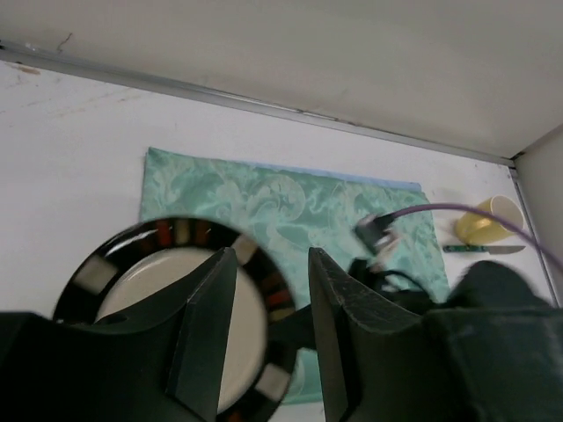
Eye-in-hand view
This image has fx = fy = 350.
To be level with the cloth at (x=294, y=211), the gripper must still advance 30.0 cm.
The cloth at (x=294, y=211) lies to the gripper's right.
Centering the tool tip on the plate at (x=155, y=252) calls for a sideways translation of 12.2 cm to the left.
